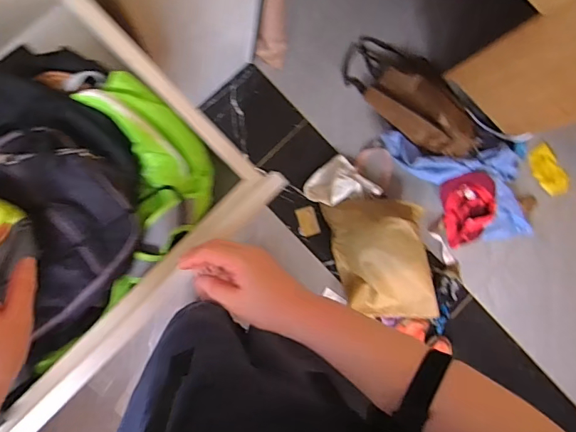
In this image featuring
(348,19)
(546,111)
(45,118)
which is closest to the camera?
(45,118)

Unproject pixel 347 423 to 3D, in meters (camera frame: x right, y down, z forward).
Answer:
(0.063, 0.214, 0.472)

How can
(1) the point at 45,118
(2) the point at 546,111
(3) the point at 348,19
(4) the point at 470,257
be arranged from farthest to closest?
(4) the point at 470,257 → (3) the point at 348,19 → (2) the point at 546,111 → (1) the point at 45,118

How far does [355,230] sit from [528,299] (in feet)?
2.33

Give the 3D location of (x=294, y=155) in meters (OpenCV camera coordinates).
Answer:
(0.021, -0.202, 1.394)

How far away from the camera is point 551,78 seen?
42.92 inches

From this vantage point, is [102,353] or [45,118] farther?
[45,118]

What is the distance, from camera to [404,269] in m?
1.36

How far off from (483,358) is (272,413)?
1.24 m

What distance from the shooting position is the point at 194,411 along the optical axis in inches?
18.87

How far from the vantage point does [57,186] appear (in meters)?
0.58

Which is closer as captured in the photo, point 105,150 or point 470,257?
point 105,150

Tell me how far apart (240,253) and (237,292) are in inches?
1.55

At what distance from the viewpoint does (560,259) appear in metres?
1.54

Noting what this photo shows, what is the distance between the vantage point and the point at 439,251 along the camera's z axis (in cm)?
149.4

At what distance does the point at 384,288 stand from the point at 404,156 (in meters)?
0.42

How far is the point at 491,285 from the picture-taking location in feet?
5.13

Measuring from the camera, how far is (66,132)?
0.57 m

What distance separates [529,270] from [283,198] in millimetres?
901

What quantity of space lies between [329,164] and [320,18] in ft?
1.55

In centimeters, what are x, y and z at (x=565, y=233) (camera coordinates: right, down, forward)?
(97.1, 5.3, 153.2)

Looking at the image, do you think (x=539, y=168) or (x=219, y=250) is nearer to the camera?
(x=219, y=250)

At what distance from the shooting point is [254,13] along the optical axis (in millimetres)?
988
